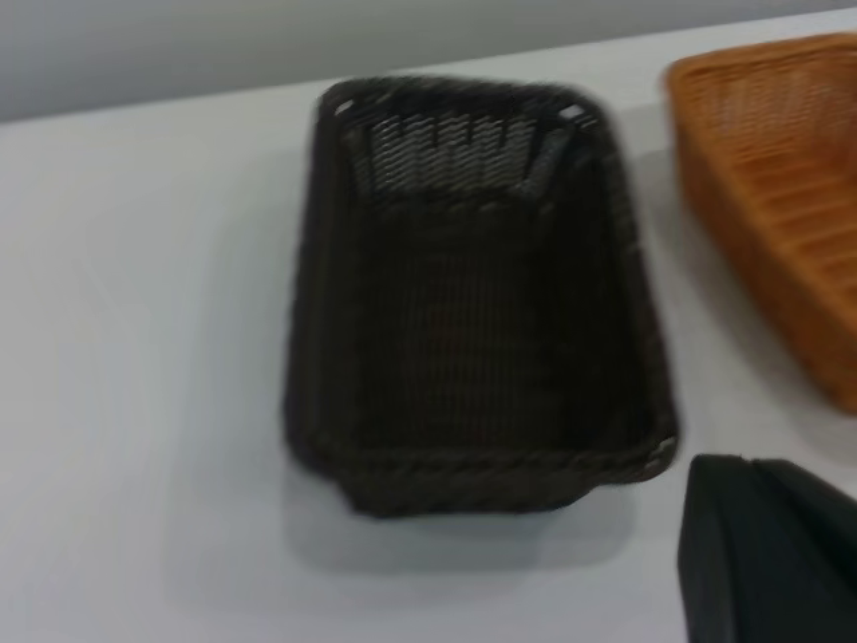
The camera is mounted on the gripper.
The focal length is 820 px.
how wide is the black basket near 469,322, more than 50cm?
No.

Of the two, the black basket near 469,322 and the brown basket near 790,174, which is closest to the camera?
black basket

